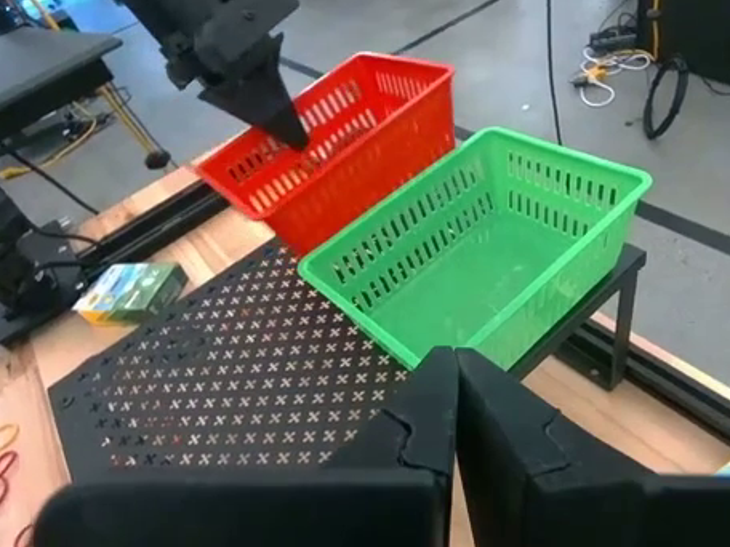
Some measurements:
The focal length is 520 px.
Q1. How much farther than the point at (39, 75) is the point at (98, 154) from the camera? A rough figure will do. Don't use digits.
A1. Two hundred twenty-five centimetres

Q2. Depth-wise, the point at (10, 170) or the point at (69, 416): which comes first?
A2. The point at (69, 416)

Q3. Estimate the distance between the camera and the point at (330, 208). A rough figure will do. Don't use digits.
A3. Thirty-three centimetres

